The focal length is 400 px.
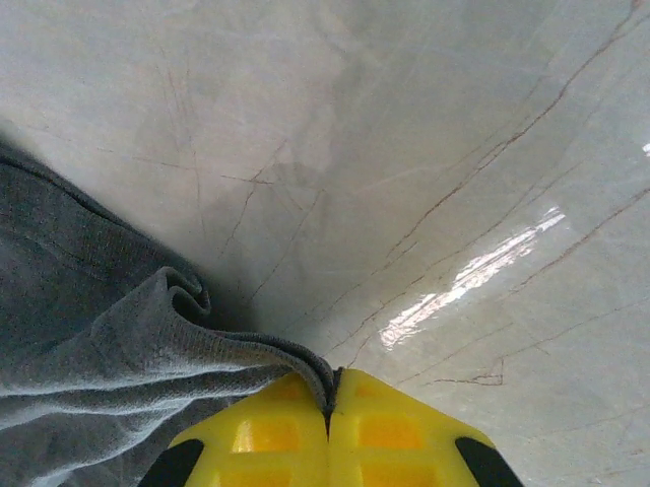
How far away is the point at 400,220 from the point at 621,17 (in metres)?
0.05

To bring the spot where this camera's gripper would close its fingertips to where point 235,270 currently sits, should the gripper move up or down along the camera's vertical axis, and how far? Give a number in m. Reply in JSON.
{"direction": "up", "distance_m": 0.028}

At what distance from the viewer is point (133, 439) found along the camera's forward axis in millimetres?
134

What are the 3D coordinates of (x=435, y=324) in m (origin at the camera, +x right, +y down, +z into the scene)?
(0.029, 0.020, 0.099)

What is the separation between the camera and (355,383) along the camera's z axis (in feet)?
0.27

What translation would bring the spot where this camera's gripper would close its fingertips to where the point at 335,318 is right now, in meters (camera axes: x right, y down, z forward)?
(0.003, -0.016, 0.014)

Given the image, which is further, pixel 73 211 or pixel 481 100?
pixel 73 211

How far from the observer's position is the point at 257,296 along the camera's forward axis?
0.11 meters

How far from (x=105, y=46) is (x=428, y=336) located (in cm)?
9.8

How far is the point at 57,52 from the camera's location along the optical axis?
84 millimetres

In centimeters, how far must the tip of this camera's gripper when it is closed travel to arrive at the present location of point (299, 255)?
3.4

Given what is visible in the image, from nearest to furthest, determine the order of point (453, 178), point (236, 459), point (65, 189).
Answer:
point (236, 459) < point (453, 178) < point (65, 189)

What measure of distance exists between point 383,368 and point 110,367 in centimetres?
7.2

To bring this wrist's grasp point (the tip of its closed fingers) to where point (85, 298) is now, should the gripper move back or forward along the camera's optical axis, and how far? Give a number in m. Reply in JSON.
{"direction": "forward", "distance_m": 0.022}

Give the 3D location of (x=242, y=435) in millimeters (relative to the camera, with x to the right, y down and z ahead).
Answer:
(-13, 33, 68)

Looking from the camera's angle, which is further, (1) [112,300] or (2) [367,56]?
(1) [112,300]

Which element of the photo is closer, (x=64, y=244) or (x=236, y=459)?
(x=236, y=459)

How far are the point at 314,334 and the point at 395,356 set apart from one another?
2.3cm

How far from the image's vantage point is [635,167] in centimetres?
6.9

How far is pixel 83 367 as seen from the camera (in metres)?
0.10

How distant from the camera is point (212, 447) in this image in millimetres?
60

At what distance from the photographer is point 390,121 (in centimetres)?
7.5

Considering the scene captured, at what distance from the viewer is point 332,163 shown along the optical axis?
8.3 centimetres

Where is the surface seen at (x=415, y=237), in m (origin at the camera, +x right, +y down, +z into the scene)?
(0.021, -0.002, 0.087)

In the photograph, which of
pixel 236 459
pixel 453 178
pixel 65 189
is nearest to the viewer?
pixel 236 459

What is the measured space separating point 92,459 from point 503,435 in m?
0.14

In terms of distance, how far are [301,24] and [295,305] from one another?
0.220ft
